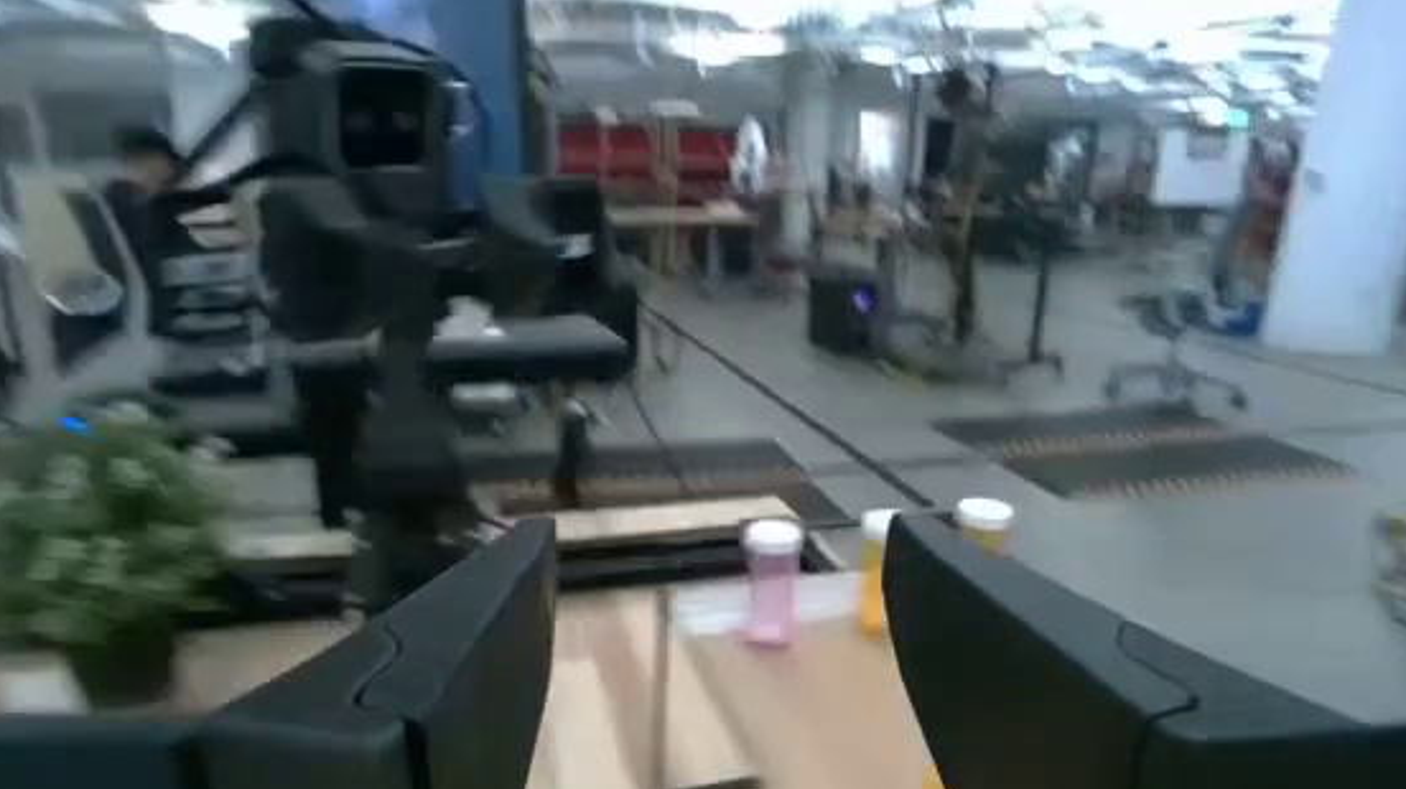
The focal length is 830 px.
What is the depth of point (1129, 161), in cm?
497.4
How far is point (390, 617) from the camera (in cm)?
7.5
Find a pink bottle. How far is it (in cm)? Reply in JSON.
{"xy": [775, 535], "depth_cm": 41.3}
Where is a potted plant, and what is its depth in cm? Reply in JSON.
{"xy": [85, 507], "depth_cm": 51.3}
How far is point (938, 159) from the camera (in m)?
5.00
